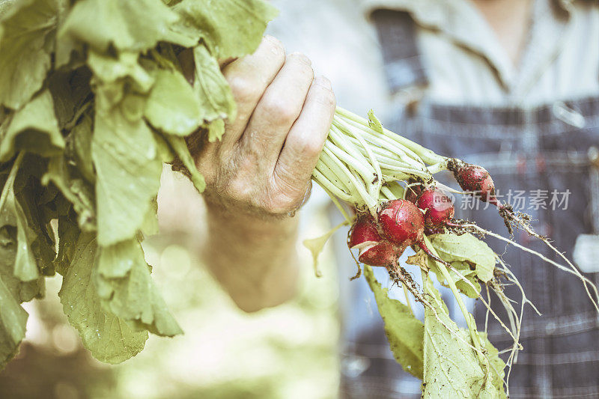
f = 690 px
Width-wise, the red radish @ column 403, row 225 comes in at 1.1 inches.
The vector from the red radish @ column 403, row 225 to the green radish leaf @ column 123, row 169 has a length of 6.9 inches.
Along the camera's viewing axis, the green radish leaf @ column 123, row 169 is 14.0 inches out.
